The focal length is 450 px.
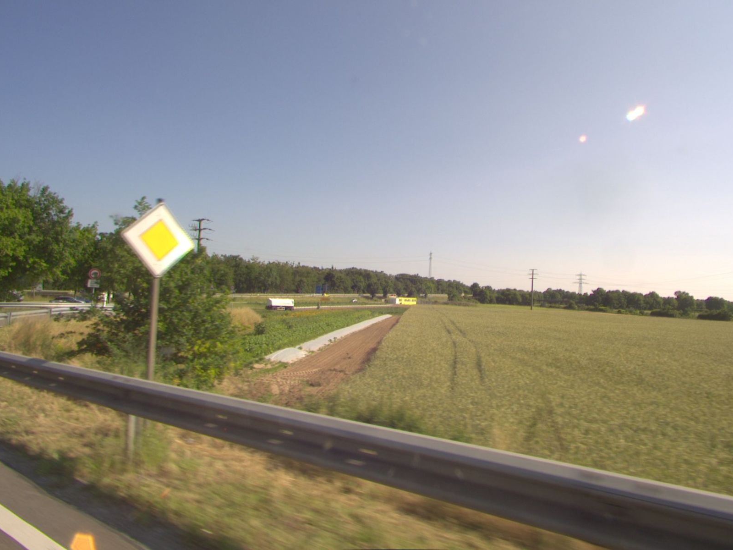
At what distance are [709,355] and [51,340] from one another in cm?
3885

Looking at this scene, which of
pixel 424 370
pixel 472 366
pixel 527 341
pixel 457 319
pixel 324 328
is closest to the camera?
pixel 424 370

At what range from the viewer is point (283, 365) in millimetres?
27879

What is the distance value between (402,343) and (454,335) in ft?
37.0

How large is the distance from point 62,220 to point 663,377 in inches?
1658

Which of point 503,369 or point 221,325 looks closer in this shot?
point 221,325

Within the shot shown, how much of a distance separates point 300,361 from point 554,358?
1613 centimetres

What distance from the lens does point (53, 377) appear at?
5.03 metres

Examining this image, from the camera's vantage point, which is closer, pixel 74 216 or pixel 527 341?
pixel 527 341

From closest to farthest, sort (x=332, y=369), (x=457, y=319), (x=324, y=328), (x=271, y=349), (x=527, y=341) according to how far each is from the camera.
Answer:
(x=332, y=369)
(x=271, y=349)
(x=527, y=341)
(x=324, y=328)
(x=457, y=319)

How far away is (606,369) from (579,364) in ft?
5.45

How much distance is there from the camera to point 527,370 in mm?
22084

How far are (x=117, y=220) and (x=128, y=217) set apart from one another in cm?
49

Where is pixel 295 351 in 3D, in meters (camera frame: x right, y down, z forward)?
(-5.02, 5.27, 32.29)

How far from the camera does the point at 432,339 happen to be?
116ft

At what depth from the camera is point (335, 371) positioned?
27.0 metres

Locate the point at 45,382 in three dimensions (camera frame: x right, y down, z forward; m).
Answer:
(-3.44, 1.11, 5.05)

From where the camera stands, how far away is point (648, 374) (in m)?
21.2

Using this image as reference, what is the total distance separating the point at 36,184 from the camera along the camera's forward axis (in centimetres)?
3741

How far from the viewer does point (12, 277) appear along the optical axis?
121 feet

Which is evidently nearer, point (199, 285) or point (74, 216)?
point (199, 285)

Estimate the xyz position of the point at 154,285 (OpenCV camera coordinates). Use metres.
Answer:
(-5.94, 0.30, 13.03)

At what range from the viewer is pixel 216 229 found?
215 inches
